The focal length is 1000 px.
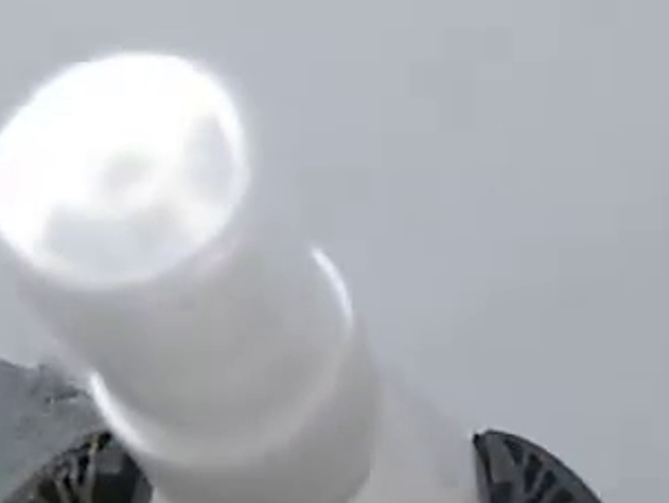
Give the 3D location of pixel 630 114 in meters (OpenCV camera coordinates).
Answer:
(0.133, -0.062, 0.447)

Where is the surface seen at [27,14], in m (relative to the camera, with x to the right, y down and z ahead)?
(-0.178, -0.138, 0.585)

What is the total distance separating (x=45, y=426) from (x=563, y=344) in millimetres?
285

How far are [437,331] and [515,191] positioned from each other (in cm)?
8.3

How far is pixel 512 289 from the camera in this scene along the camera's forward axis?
1.584ft

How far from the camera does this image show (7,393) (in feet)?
1.916

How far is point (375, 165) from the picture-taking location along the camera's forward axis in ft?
1.649

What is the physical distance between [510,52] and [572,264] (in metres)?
0.104

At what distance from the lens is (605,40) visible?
448 millimetres

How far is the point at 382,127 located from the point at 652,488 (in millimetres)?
217

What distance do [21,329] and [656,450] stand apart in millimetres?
378

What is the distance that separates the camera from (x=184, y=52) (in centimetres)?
54.1

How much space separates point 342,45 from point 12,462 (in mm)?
272

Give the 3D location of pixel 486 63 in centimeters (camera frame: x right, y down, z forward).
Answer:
(7.2, -8.9, 47.0)

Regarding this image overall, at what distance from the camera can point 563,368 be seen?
47.9 centimetres

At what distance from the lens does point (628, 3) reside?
0.442 metres

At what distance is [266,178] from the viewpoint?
53.2cm

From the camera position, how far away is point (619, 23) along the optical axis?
1.459ft
